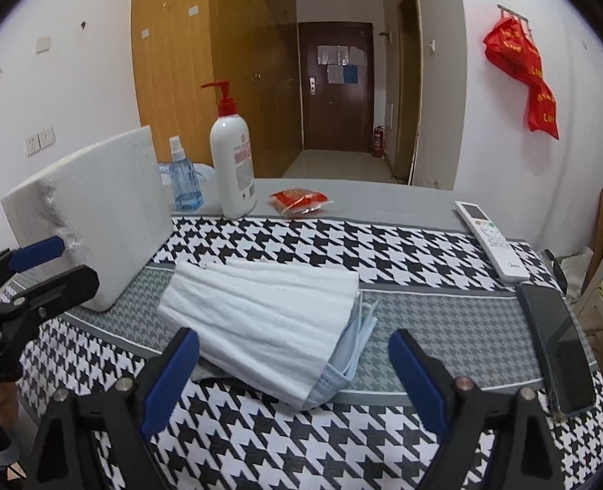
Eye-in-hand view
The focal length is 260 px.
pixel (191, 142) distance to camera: 1.34 m
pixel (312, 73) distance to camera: 3.04 m
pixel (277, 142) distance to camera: 2.43 m
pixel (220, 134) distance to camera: 0.30 m
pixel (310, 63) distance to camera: 2.95 m
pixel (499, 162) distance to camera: 0.96 m
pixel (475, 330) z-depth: 0.18 m
